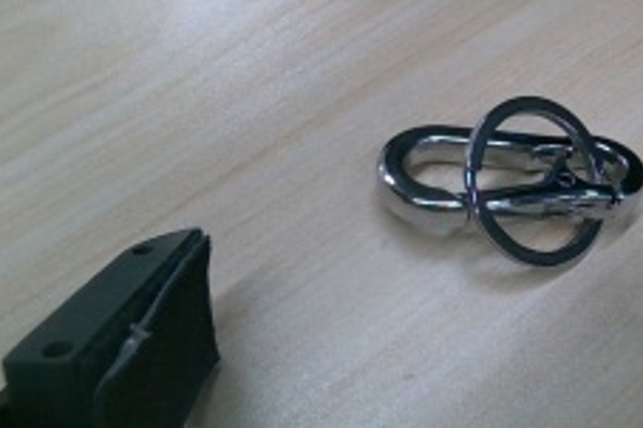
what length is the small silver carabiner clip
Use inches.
1.7
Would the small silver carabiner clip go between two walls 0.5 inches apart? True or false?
false
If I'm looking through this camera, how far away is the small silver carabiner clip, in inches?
4.4
